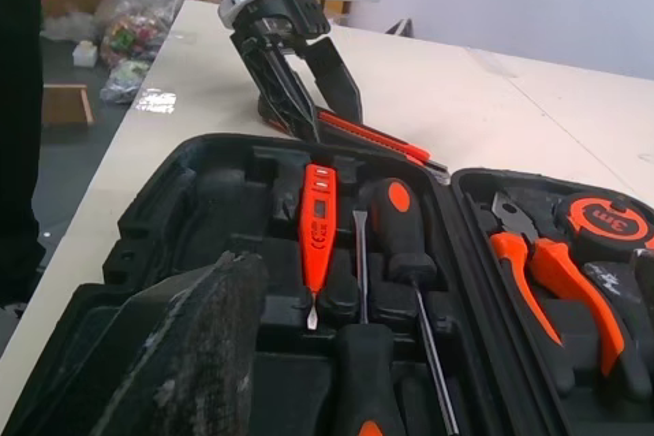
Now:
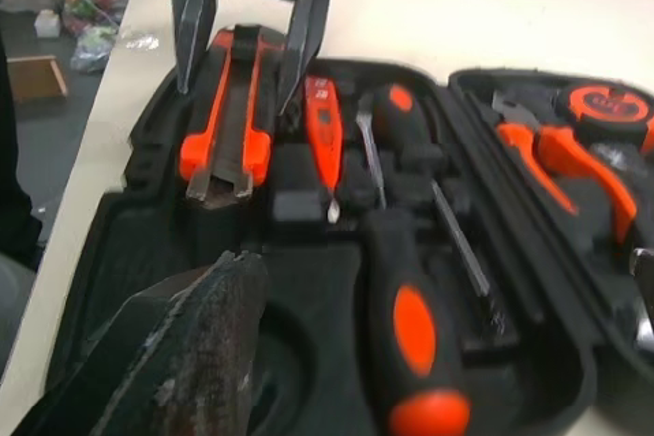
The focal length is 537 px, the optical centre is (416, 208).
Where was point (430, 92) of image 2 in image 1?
[430, 191]
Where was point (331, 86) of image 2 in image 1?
[332, 175]
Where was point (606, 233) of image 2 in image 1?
[591, 366]
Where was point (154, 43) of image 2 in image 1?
[170, 106]
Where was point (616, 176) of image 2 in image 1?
[607, 302]
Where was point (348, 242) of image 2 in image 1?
[322, 356]
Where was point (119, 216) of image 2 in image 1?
[91, 312]
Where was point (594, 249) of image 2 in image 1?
[576, 383]
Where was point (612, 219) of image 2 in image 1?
[598, 351]
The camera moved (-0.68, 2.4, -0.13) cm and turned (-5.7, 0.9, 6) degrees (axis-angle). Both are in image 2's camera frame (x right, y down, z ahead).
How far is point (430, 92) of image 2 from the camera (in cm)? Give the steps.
In image 1: (430, 191)
Lens distortion: small
With the camera's turn undone = (430, 191) rotated by (5.7, -0.9, -6) degrees = (417, 136)
Parallax in y = 136 − 92 = 44 px
Pixels from centre = 136 − 208 = -72 px
Depth = (focal length × move down − pixels from centre × move ahead) / parallax = (537 × 2.4 − (-72) × (-0.13)) / 44 = (1288.8 − 9.36) / 44 = 1279.44 / 44 = 29.1 cm
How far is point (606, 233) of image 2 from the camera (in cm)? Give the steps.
In image 1: (591, 366)
Lens distortion: small
With the camera's turn undone = (591, 366) rotated by (5.7, -0.9, -6) degrees = (590, 291)
Parallax in y = 291 − 233 = 58 px
Pixels from centre = 291 − 208 = 83 px
Depth = (focal length × move down − pixels from centre × move ahead) / parallax = (537 × 2.4 − 83 × (-0.13)) / 58 = (1288.8 − (-10.79)) / 58 = 1299.59 / 58 = 22.4 cm
